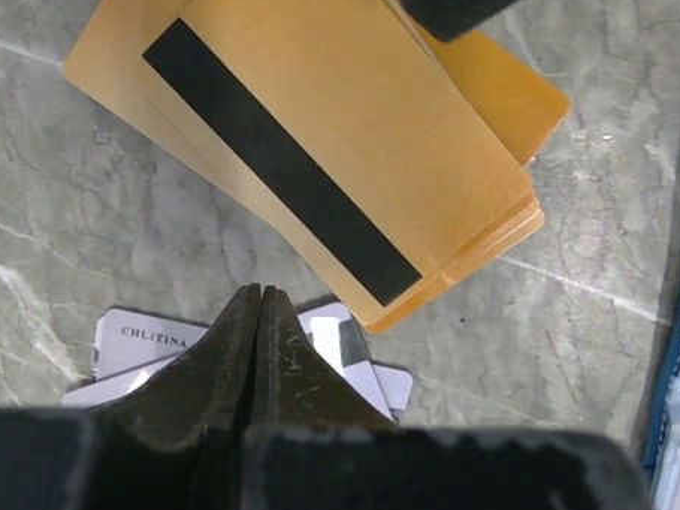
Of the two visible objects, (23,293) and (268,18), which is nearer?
(268,18)

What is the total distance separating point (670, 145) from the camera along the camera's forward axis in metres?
0.161

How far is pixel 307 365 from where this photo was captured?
0.316 ft

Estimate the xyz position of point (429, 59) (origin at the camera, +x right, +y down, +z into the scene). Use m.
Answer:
(0.020, -0.045, 0.148)

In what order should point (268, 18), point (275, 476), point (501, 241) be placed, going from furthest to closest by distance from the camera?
point (501, 241)
point (268, 18)
point (275, 476)

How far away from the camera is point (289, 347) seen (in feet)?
0.341

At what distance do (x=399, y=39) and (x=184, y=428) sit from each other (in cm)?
10.6

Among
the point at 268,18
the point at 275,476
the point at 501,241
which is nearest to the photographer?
the point at 275,476

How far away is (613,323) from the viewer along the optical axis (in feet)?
0.579

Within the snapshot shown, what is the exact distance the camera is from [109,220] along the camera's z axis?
163 mm

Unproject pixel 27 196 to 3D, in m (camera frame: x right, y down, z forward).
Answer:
(-0.081, -0.015, 0.161)

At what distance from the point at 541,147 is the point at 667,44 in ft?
0.118

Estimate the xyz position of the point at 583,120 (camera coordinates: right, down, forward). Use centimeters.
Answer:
(5.8, -3.2, 15.8)

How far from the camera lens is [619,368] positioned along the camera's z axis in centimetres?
18.1

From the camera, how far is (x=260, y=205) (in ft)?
0.530

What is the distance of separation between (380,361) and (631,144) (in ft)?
0.274

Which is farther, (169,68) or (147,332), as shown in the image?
(147,332)

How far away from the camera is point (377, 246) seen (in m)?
0.163

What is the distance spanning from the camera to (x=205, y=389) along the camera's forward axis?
0.283 feet

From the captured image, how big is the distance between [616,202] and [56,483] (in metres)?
0.159

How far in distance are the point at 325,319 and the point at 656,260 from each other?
86mm
